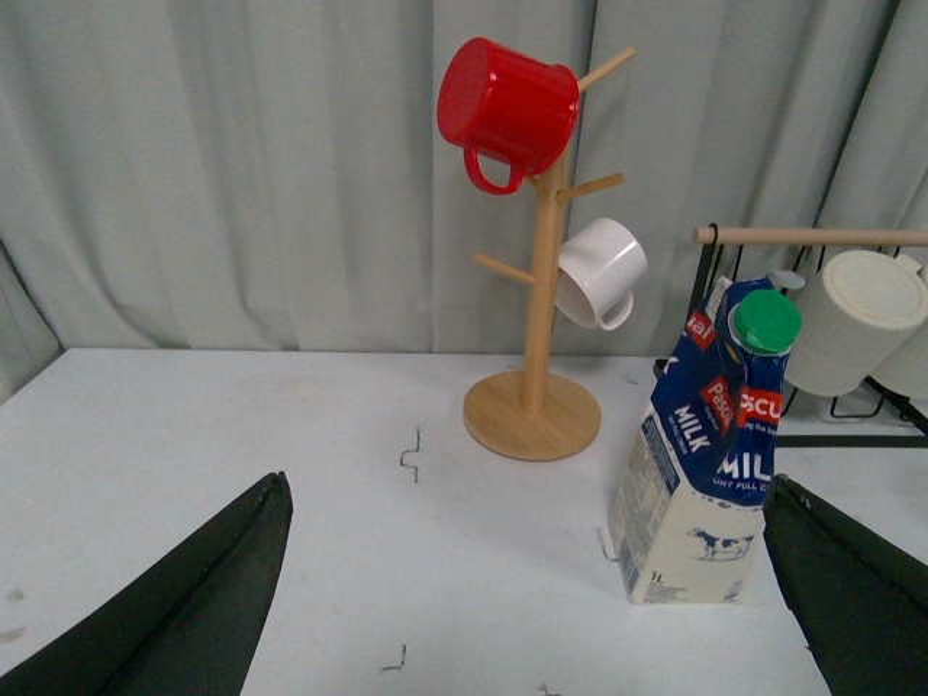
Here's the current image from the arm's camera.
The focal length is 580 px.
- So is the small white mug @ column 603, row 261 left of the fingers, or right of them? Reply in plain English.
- The small white mug @ column 603, row 261 is positioned to the gripper's right.
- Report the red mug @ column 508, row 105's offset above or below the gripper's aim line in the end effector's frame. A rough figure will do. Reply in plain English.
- Seen from the wrist camera, the red mug @ column 508, row 105 sits off the gripper axis vertically, at 1 in up.
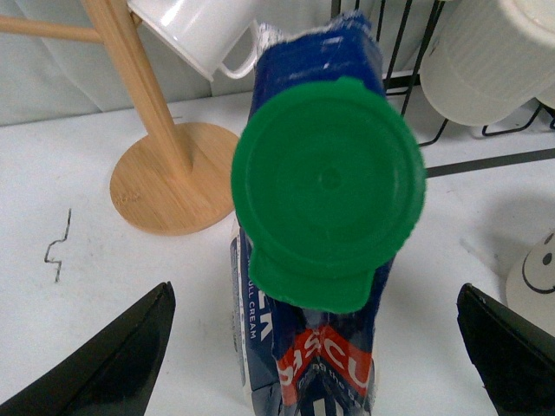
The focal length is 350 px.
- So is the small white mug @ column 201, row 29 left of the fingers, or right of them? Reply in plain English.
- The small white mug @ column 201, row 29 is positioned to the gripper's left.
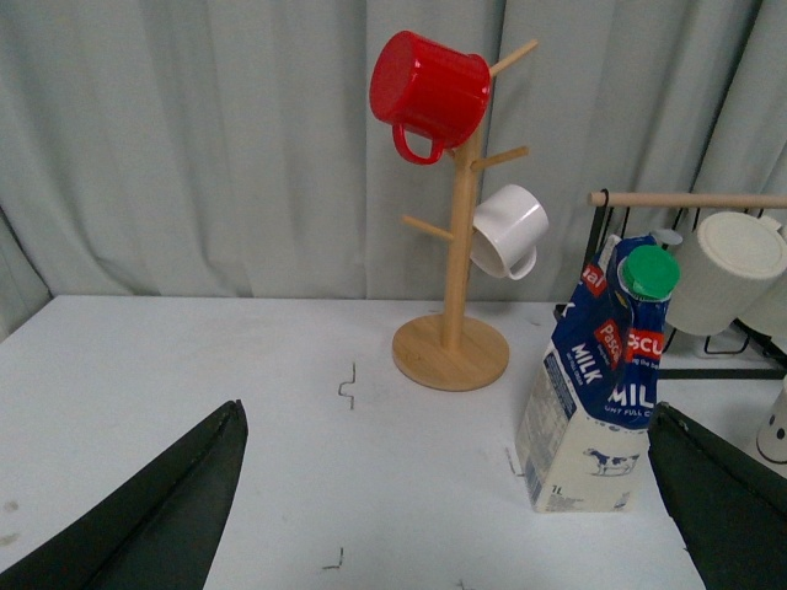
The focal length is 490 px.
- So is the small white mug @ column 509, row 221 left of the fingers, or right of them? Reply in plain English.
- The small white mug @ column 509, row 221 is positioned to the gripper's right.
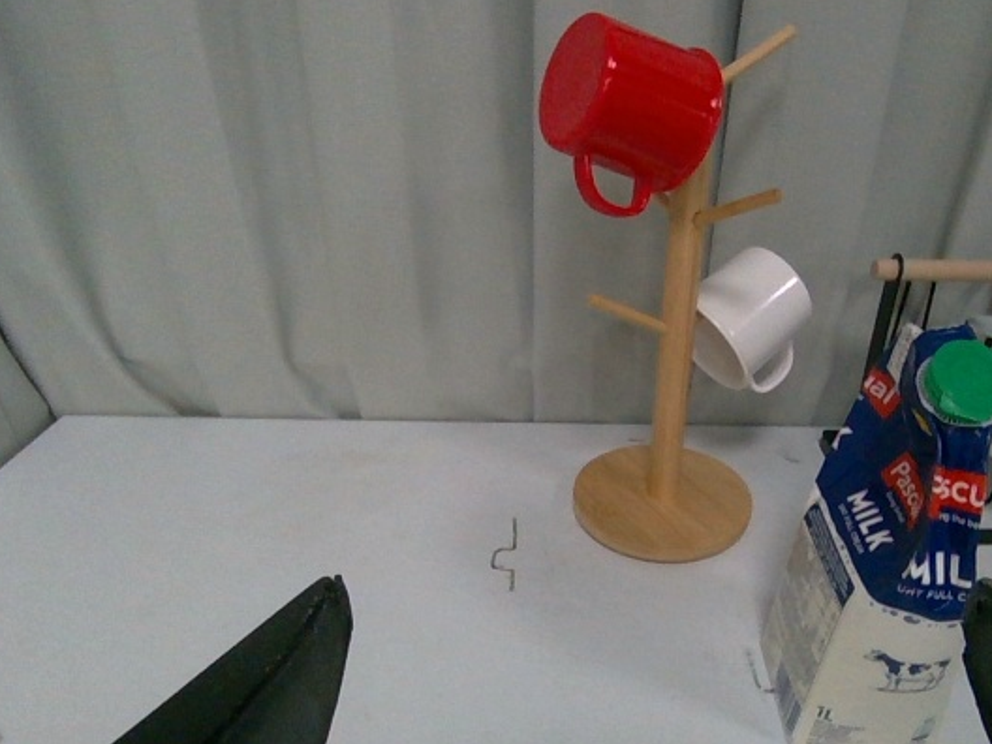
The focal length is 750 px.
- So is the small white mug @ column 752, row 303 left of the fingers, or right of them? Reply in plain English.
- The small white mug @ column 752, row 303 is positioned to the gripper's right.
